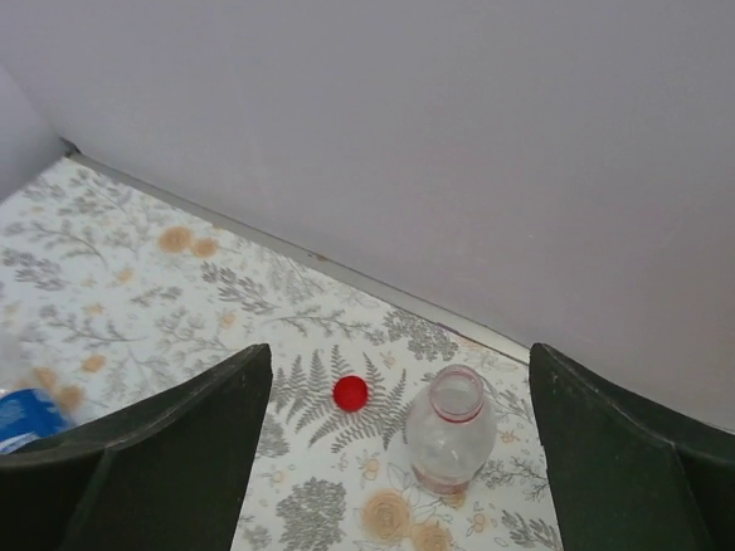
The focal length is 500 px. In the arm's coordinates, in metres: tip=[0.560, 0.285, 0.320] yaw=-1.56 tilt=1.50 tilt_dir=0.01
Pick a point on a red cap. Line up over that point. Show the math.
Red cap: pixel (350, 393)
Going straight down, the gripper lands at: (410, 538)
Offset right in the image ~ -0.054 m
Offset up in the image ~ 0.119 m
Image right, in the arm's axes = (cos(yaw), sin(yaw)) = (cos(-1.56), sin(-1.56)) = (0.011, -1.000)
Image up, in the arm's axes = (-sin(yaw), cos(yaw)) = (1.000, 0.011)
Move = offset right * image right + offset up * image up = -0.054 * (0.011, -1.000) + 0.119 * (1.000, 0.011) = (0.118, 0.055) m
Target = tip + move = (0.560, 0.285) + (0.118, 0.055) = (0.678, 0.340) m
Distance to move = sqrt(0.118**2 + 0.055**2) = 0.130 m
Lined up before the move (within 0.02 m)? 0.130 >= 0.02, so no
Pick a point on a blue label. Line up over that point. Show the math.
Blue label: pixel (32, 418)
Going straight down, the gripper lands at: (410, 538)
Offset right in the image ~ -0.303 m
Offset up in the image ~ 0.077 m
Image right, in the arm's axes = (cos(yaw), sin(yaw)) = (cos(-1.56), sin(-1.56)) = (0.011, -1.000)
Image up, in the arm's axes = (-sin(yaw), cos(yaw)) = (1.000, 0.011)
Move = offset right * image right + offset up * image up = -0.303 * (0.011, -1.000) + 0.077 * (1.000, 0.011) = (0.074, 0.304) m
Target = tip + move = (0.560, 0.285) + (0.074, 0.304) = (0.634, 0.589) m
Distance to move = sqrt(0.074**2 + 0.304**2) = 0.313 m
Lined up before the move (within 0.02 m)? 0.313 >= 0.02, so no
